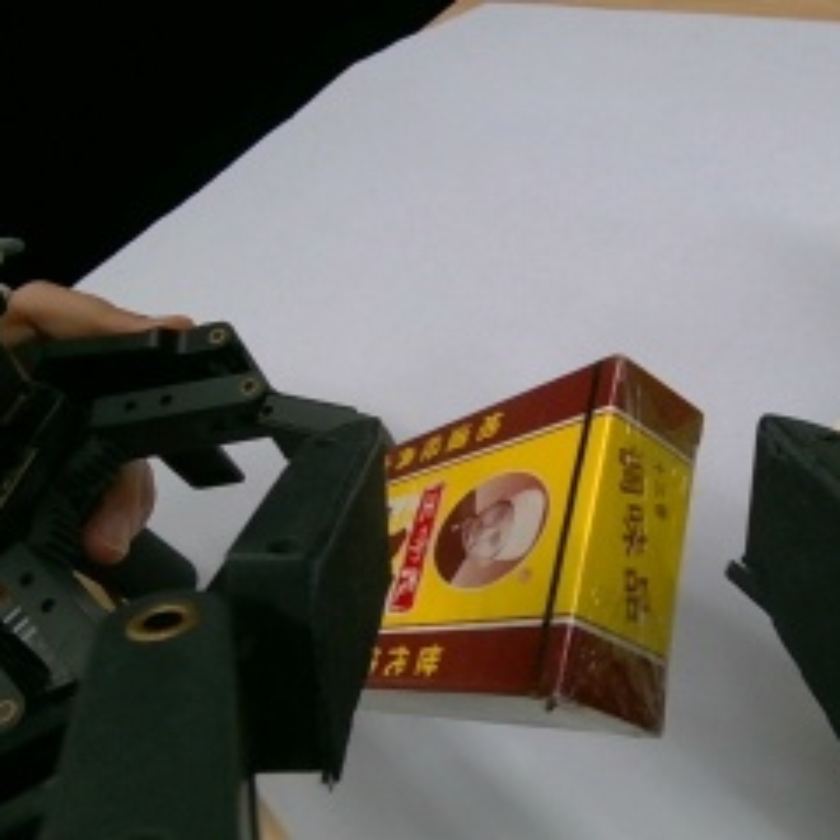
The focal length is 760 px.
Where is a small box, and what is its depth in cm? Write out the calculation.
Location: (540, 491)
Edges: (516, 724), (551, 382)
Apparent size = √((551 - 516)² + (724 - 382)²) = 344 px
Real size ≈ 5.9 cm
Distance from the camera = focal length · real size / apparent size = 760 · 5.9 / 344 = 13.0 cm
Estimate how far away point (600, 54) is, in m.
0.526
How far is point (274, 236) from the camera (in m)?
0.518
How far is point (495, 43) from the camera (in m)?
0.590
